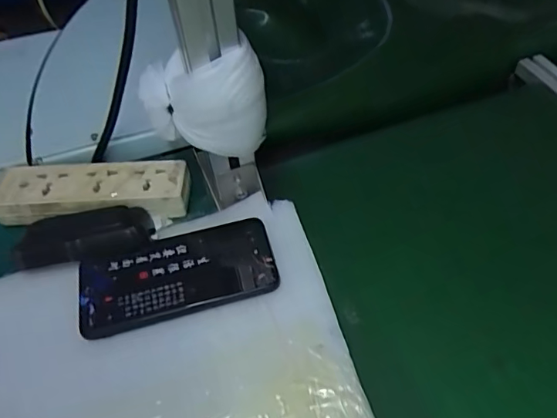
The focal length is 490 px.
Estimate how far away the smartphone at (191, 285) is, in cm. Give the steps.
Edge pixels: (78, 303), (272, 250)
Real size parallel to the image plane ≈ 16.5 cm
Size in the image = √((272 − 78)² + (303 − 250)²) = 201 px
Distance from the camera = focal length × real size / size in the image = 490 × 16.5 / 201 = 40.2 cm
